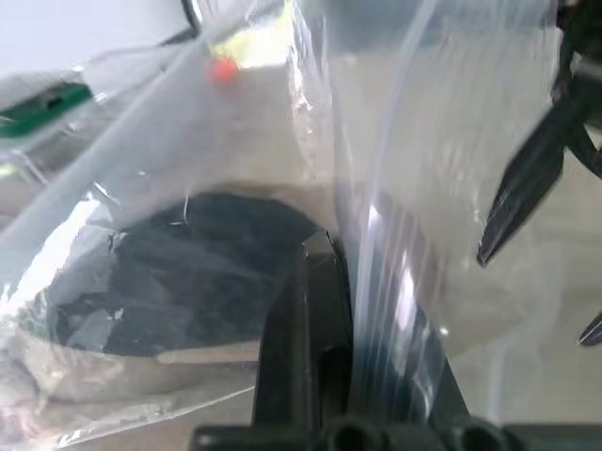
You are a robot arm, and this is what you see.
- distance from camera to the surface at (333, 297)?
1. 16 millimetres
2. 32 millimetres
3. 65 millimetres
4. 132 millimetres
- 3. 65 millimetres
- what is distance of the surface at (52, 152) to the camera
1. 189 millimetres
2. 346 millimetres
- 2. 346 millimetres
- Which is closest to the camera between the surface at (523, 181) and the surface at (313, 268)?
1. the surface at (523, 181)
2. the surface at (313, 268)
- 2. the surface at (313, 268)
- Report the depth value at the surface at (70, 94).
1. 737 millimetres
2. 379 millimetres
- 2. 379 millimetres
